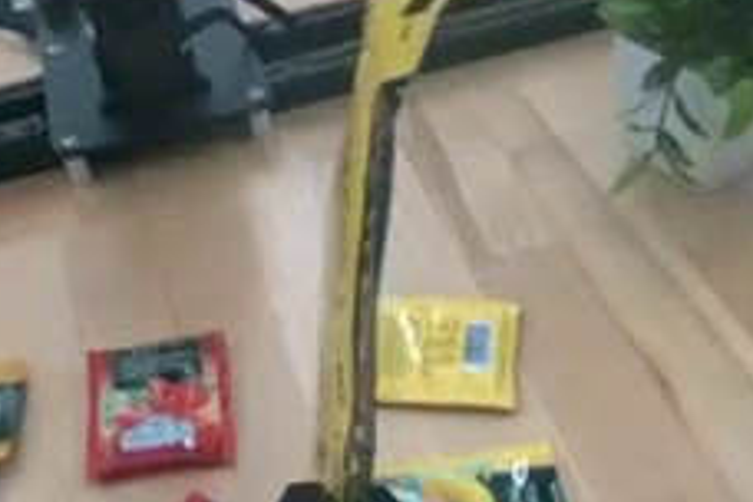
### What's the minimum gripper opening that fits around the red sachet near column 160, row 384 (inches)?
2.5 inches

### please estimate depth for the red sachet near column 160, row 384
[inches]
19.1 inches

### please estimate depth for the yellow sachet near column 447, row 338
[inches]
18.7 inches

